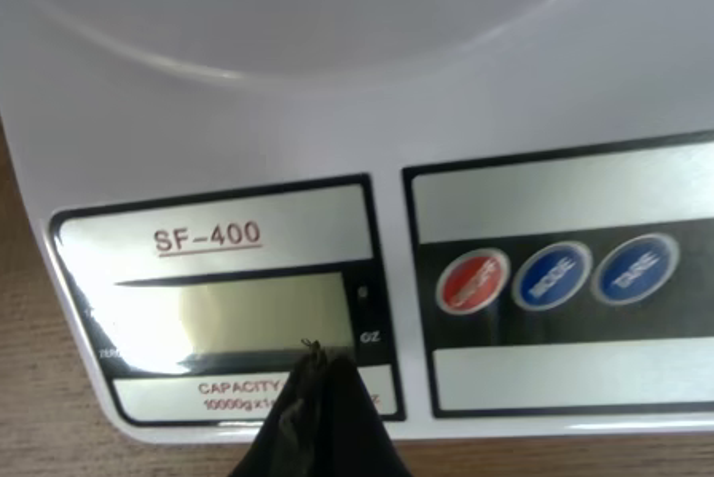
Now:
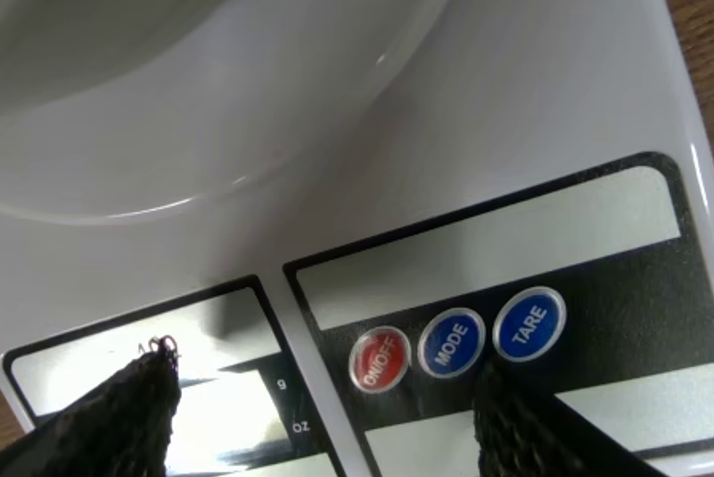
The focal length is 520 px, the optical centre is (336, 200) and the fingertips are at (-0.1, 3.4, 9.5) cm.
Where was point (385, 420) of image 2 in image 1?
[460, 341]
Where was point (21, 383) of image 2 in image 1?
[64, 251]
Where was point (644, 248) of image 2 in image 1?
out of view
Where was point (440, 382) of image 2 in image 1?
[527, 313]
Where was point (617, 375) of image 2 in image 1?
[703, 331]
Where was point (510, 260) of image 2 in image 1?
[638, 204]
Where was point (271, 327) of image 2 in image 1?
[369, 232]
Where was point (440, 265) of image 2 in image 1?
[566, 196]
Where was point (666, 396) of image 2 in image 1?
out of view
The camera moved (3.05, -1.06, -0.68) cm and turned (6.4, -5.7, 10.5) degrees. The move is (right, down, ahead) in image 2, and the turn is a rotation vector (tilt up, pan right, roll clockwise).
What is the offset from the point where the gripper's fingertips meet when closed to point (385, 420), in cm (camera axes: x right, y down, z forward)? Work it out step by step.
In image 1: (460, 341)
Lens distortion: small
With the camera's turn undone = (460, 341) rotated by (-6.4, 5.7, -10.5) degrees = (553, 379)
Shift in x = 553 - 385 = 168 px
Pixels from centre = 553 - 336 = 217 px
Depth = (focal length · move right - pixels from centre · move ahead) / shift = (520 · 3.05 - 217 · (-0.68)) / 168 = (1586 - (-147.56)) / 168 = 1733.56 / 168 = 10.3 cm
Right of the camera = (x - centre x) · depth / focal length = (385 - 336) · 10.3 / 520 = 1.0 cm
Down from the camera = (y - centre y) · depth / focal length = (420 - 200) · 10.3 / 520 = 4.4 cm
From the fingertips = (right, down, depth) - fingertips = (1.0, 4.4, 10.3) - (-0.1, 3.4, 9.5) = (1.1, 1.0, 0.8) cm
Would the fingertips close on that exact spot? maybe
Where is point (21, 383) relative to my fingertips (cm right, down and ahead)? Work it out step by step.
In image 1: (64, 251)
Lens distortion: small
With the camera's turn undone = (64, 251) rotated by (-6.4, 5.7, -10.5) degrees = (140, 350)
Shift in x = 140 - 21 = 119 px
Pixels from centre = 140 - 336 = -196 px
Depth = (focal length · move right - pixels from centre · move ahead) / shift = (520 · 3.05 - (-196) · (-0.68)) / 119 = (1586 - 133.28) / 119 = 1452.72 / 119 = 12.2 cm
Right of the camera ≈ -7.5 cm
Down from the camera ≈ 4.4 cm
From the fingertips = (right, down, depth) - fingertips = (-7.5, 4.4, 12.2) - (-0.1, 3.4, 9.5) = (-7.4, 1.0, 2.7) cm
Would the fingertips close on that exact spot? no
